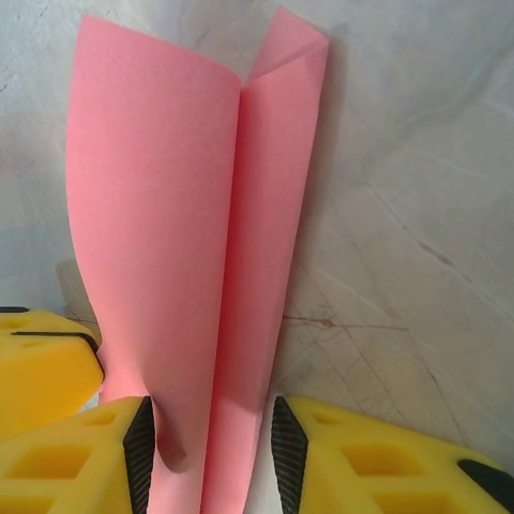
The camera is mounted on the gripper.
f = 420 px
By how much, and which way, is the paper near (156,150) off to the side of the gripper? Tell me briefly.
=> Something like 1.0 centimeters to the left.
